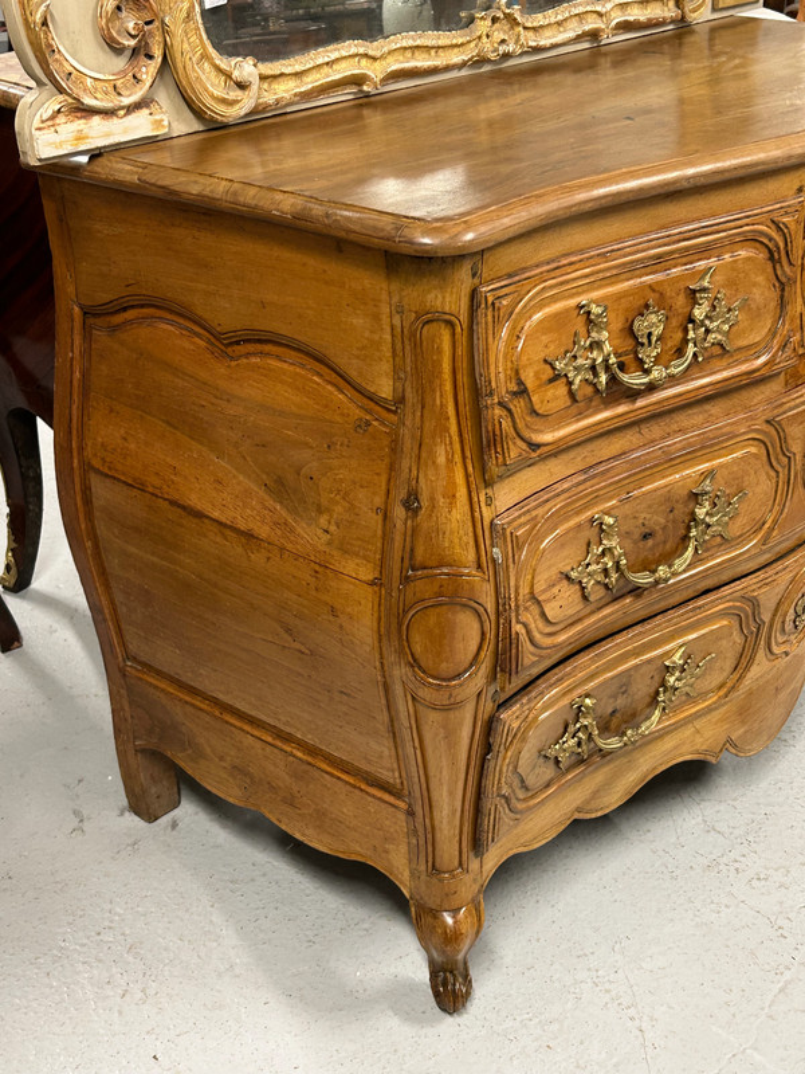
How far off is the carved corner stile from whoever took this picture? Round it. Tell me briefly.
That's 2.0m.
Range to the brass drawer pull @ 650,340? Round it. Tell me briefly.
I'd estimate 2.1m.
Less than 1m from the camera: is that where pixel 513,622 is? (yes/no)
No
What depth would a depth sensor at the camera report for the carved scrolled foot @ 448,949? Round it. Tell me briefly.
2.2m or so.
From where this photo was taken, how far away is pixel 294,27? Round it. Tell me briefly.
Close to 2.2m.
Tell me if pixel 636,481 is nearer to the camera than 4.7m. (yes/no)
Yes
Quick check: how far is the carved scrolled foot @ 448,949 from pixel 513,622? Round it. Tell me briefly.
I'd say 0.4m.
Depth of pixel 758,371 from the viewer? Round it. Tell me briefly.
Depth: 2.2m.
